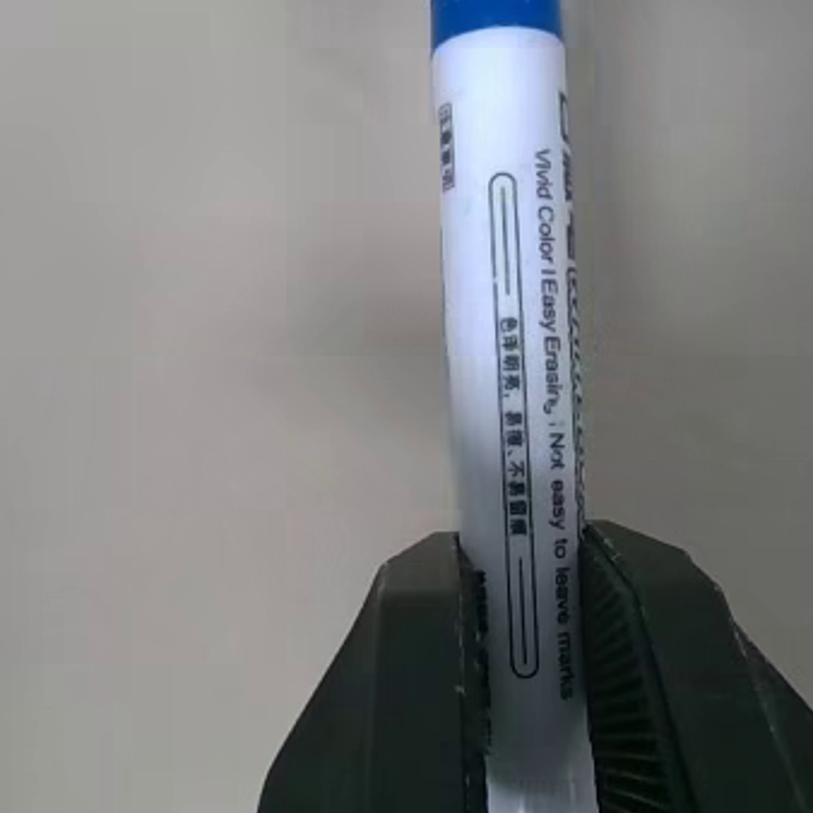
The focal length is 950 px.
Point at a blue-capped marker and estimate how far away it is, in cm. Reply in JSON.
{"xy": [501, 99], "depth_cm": 8.6}
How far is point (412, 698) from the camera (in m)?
0.07
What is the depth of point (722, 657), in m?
0.07
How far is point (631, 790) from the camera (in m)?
0.07
